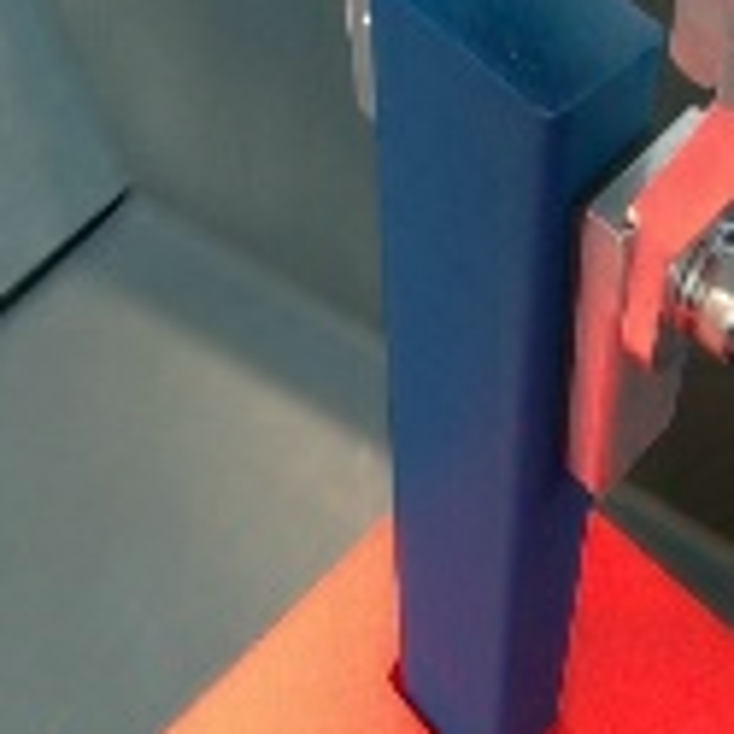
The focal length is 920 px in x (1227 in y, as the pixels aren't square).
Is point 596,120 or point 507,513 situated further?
point 507,513

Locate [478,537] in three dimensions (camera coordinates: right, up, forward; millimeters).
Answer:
(19, -21, 151)

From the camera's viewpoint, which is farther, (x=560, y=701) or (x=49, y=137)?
(x=49, y=137)

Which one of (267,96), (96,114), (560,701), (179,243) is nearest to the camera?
(560,701)

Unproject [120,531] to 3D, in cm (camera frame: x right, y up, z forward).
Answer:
(-8.8, -4.5, 34.1)

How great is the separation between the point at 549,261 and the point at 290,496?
225mm

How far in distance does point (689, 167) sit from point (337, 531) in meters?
0.22

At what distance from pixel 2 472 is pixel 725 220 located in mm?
328

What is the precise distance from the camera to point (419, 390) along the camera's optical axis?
0.484 ft

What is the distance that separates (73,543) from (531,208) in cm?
27.0

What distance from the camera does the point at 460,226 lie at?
0.408 ft

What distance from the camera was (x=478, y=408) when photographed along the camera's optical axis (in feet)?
0.45

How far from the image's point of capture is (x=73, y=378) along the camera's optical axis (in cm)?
39.9

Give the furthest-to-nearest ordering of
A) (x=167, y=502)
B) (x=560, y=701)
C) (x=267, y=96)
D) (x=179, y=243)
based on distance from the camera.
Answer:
(x=179, y=243) → (x=267, y=96) → (x=167, y=502) → (x=560, y=701)

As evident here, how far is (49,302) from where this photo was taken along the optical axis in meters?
0.43

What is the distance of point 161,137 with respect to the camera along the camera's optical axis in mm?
434

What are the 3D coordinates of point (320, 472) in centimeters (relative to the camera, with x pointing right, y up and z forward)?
(-1.6, -2.9, 33.4)

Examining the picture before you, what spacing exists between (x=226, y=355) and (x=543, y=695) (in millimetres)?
229

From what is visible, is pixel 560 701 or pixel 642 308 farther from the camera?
pixel 560 701

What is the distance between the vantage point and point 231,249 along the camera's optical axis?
0.42 meters

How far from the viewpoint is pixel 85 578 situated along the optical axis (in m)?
0.33

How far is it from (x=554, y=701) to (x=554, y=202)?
0.340ft

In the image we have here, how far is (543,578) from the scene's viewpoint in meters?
0.16
